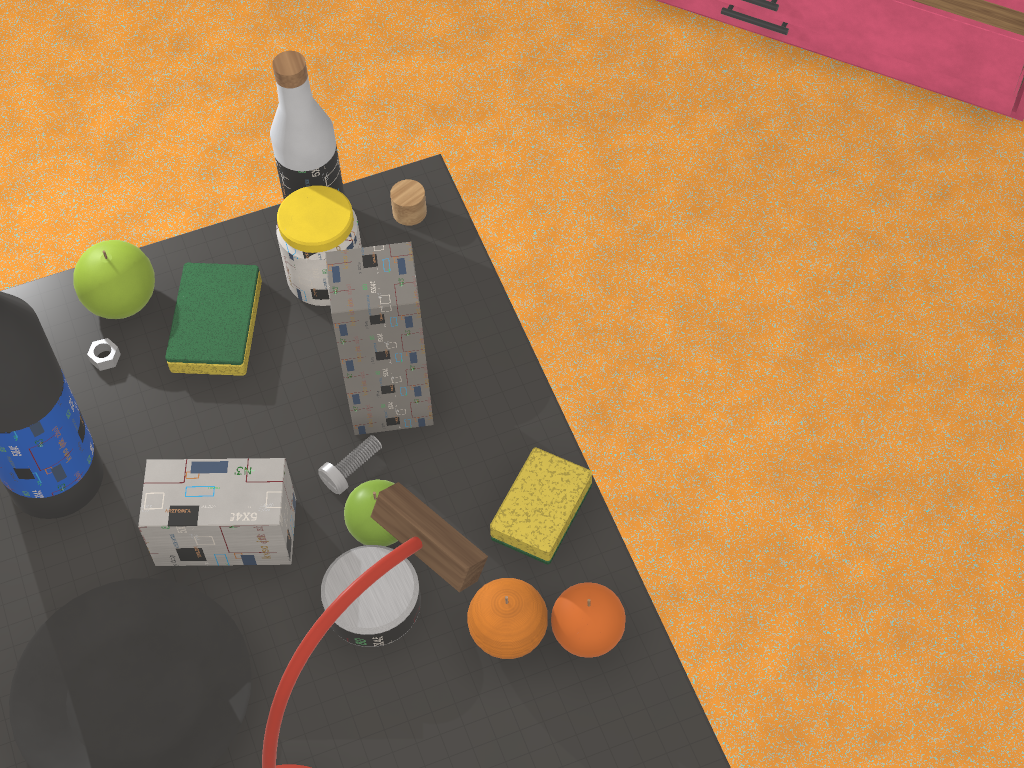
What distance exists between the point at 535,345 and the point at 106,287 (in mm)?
942

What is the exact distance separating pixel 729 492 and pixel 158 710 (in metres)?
1.067

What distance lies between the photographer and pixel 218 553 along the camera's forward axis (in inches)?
59.81

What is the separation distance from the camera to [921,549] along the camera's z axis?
228.9cm

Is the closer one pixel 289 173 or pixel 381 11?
pixel 289 173

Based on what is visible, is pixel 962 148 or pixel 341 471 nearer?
pixel 341 471

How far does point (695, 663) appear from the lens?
221.0 cm

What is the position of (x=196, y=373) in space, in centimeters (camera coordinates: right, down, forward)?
(-30.1, -1.0, 164.6)

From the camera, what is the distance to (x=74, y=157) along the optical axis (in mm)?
2677

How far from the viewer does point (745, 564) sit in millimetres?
2283

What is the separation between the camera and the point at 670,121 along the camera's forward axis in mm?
2691

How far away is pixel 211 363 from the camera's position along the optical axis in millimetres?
1629

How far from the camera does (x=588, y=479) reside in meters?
1.550

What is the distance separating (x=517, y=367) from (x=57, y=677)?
0.505 metres

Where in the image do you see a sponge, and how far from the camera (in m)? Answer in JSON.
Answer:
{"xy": [214, 319], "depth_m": 1.651}

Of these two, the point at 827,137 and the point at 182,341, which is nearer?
the point at 182,341

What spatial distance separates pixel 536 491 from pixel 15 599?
0.471 metres

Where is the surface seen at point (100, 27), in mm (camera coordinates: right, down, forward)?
(-673, -583, 2823)

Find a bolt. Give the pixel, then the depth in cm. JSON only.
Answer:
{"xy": [348, 465], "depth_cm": 156.7}
